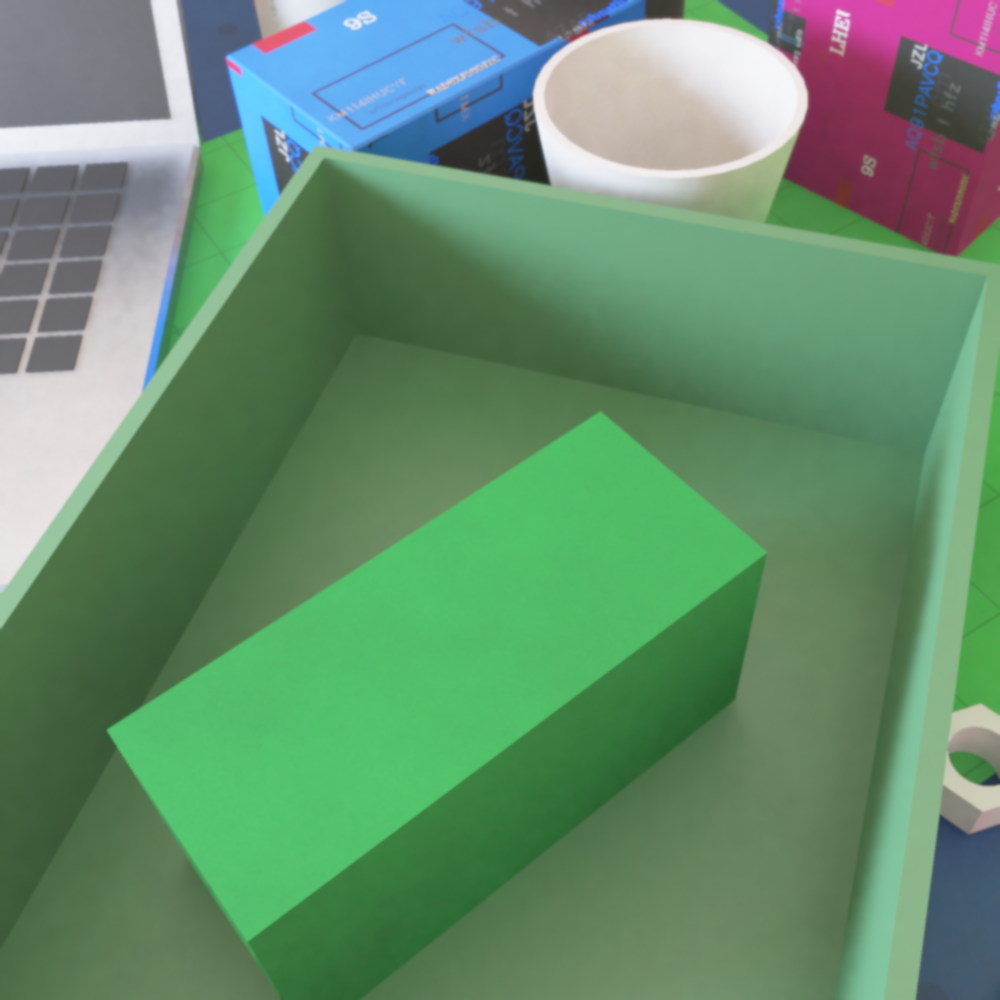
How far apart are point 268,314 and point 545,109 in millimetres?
105

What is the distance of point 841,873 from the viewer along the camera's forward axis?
29.5 cm

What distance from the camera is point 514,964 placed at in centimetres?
28.6

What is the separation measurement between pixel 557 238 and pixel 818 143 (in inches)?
5.55

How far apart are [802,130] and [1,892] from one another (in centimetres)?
35.7

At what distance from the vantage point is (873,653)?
0.33 m

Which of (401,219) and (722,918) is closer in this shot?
(722,918)

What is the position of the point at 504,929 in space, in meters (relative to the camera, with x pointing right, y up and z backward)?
(0.001, -0.102, -0.291)

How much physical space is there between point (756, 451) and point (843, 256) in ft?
0.24

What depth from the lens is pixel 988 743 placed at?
1.017 feet

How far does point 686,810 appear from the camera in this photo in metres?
0.31

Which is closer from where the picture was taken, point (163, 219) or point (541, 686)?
point (541, 686)

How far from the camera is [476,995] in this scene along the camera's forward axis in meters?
0.28

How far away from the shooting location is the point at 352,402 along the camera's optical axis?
1.310 ft

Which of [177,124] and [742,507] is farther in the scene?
[177,124]

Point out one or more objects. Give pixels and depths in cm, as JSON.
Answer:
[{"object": "cup", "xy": [671, 116], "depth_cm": 41.7}]

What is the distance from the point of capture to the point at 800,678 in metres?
0.33

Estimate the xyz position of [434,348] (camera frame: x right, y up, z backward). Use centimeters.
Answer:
(-2.2, 5.1, -41.2)
